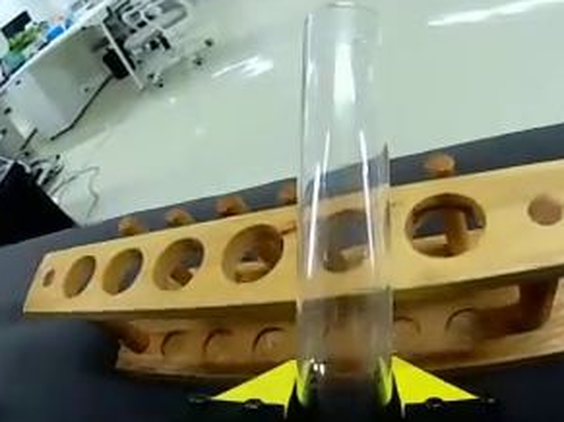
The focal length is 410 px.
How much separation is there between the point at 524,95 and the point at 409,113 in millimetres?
473

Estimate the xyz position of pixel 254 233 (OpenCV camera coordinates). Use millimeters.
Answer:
(-9, 7, 136)

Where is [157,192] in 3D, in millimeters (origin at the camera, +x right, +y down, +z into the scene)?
(-599, -88, 1911)

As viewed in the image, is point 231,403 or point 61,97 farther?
point 61,97

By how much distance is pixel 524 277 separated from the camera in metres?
0.088

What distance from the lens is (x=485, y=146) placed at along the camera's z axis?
22.2cm

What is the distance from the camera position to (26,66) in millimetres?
2828

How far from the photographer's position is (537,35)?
157.6cm

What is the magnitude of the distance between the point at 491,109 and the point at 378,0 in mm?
1457

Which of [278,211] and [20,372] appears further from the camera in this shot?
[20,372]

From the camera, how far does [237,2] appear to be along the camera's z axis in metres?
3.576

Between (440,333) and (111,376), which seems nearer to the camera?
(440,333)

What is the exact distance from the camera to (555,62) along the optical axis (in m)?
1.404

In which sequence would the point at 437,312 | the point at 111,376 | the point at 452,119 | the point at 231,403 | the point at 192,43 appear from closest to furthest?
1. the point at 231,403
2. the point at 437,312
3. the point at 111,376
4. the point at 452,119
5. the point at 192,43

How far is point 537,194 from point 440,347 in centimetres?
8.2

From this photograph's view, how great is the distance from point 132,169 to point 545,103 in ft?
6.731

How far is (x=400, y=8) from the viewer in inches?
88.12

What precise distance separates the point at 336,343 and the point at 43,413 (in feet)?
0.871

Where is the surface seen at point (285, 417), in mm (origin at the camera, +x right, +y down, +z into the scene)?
(-1, 43, 78)

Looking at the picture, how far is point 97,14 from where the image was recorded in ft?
9.202

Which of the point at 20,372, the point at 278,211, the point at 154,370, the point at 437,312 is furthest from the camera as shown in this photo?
the point at 20,372

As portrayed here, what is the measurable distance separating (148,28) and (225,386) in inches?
118.03

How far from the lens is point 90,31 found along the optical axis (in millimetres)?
3404
